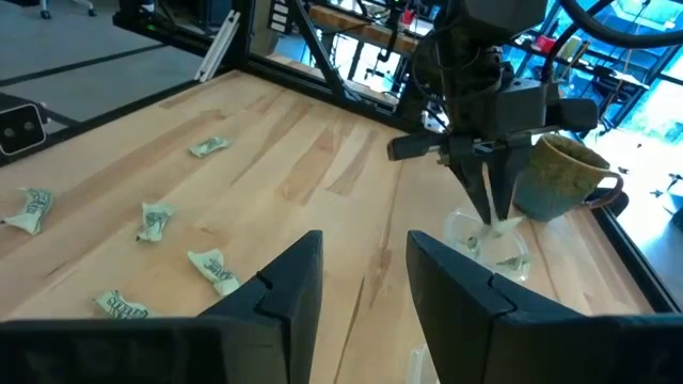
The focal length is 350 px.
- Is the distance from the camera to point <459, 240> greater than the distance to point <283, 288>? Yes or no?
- yes
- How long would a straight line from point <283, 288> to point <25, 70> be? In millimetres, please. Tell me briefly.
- That's roughly 2854 millimetres.
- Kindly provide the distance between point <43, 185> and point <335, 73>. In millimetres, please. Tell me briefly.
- Roughly 495 millimetres.
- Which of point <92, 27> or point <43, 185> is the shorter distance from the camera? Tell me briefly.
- Should be point <43, 185>.
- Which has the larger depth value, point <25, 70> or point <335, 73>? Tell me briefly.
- I think point <25, 70>.
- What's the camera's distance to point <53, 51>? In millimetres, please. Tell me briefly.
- The camera is 2374 millimetres from point <53, 51>.
